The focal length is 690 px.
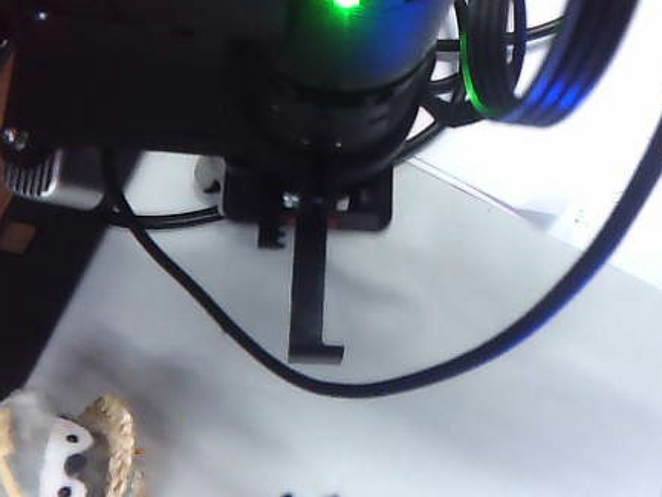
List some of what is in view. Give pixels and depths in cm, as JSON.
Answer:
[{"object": "beige plush", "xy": [49, 491], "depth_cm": 23.8}]

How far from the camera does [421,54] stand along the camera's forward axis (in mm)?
151

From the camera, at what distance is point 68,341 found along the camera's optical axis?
12.72 inches

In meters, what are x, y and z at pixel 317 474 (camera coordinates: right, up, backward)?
(-0.005, -0.091, -0.282)

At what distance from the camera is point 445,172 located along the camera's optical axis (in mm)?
344

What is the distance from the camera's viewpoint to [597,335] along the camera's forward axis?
29.5cm

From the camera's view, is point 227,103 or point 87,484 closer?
point 227,103

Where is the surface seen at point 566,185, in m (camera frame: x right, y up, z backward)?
(0.115, 0.031, -0.332)

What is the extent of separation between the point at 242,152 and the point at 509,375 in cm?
15.4

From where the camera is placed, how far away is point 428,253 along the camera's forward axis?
0.323 metres

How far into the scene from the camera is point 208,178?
34.1 centimetres

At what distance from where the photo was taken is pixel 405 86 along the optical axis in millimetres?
165

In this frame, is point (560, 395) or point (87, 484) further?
point (560, 395)

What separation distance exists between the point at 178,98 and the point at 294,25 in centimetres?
8.6

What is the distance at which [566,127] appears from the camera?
348 millimetres

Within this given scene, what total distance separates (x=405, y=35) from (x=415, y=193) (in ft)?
0.674

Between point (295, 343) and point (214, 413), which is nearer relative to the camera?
point (295, 343)

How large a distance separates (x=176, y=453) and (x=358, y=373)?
8.1 cm
